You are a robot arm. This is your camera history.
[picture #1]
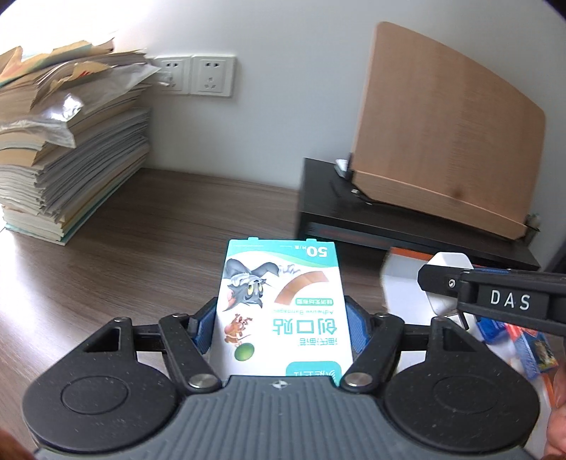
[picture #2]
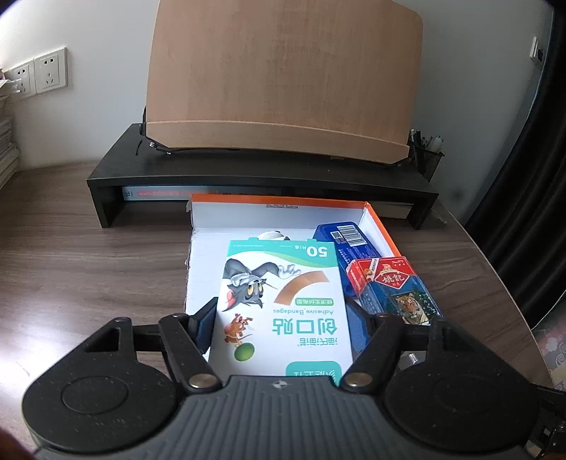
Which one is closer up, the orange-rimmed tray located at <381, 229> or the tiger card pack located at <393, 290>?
The tiger card pack.
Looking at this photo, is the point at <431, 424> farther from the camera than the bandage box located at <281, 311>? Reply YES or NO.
NO.
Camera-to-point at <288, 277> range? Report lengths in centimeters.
About 14.3 cm.
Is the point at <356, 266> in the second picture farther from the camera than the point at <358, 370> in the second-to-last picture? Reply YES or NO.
YES.
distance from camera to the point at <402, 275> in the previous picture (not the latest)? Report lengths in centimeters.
About 35.4 cm.
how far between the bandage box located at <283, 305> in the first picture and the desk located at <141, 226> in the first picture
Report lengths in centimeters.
About 32.3 cm.
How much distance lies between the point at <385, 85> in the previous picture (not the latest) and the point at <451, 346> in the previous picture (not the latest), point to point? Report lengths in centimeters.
About 35.2 cm.
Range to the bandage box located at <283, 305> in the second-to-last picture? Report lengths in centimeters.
About 13.1 cm.
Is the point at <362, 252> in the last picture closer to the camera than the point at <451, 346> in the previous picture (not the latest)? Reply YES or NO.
NO.
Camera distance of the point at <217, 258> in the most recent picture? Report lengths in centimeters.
About 29.1 cm.
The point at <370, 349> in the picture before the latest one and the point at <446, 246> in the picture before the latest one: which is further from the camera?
The point at <446, 246> in the picture before the latest one.
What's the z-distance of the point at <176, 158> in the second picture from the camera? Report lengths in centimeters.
About 30.1 cm.
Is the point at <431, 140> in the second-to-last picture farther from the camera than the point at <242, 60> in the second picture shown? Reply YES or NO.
YES.
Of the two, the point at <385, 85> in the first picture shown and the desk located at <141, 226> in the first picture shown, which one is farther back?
The desk located at <141, 226> in the first picture shown.
